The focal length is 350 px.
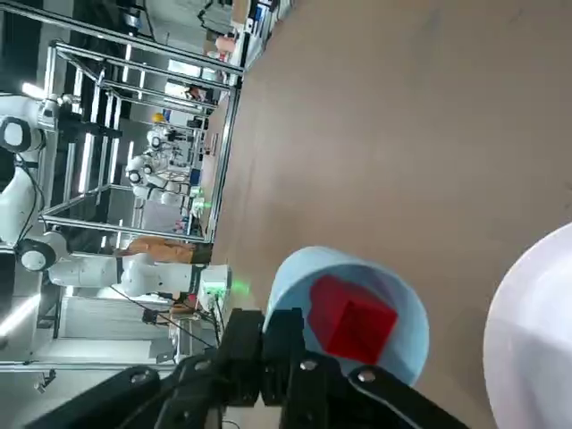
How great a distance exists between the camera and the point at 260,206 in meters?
1.073

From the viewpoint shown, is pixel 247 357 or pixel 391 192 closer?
pixel 247 357

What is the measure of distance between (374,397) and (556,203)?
0.214 meters

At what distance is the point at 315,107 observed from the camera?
0.715 meters

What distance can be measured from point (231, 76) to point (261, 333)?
260.5 cm

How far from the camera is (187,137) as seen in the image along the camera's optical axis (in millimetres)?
5056

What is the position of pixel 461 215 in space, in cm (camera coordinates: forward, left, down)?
(30.2, -15.2, -0.2)

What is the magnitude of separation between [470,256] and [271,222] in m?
0.657

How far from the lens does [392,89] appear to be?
1.445 feet

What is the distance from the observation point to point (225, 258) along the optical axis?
5.221 ft

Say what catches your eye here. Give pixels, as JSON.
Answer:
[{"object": "red block", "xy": [351, 320]}, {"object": "tilted cup", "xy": [357, 280]}]

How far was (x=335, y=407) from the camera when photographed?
0.095 metres

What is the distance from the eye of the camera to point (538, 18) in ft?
0.853

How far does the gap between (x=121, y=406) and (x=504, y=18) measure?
37.2 cm

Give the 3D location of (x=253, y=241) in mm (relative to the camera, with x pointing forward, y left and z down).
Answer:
(1083, 111, 74)

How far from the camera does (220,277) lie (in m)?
1.335

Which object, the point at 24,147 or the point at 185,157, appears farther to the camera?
the point at 185,157

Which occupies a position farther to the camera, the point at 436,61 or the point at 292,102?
the point at 292,102
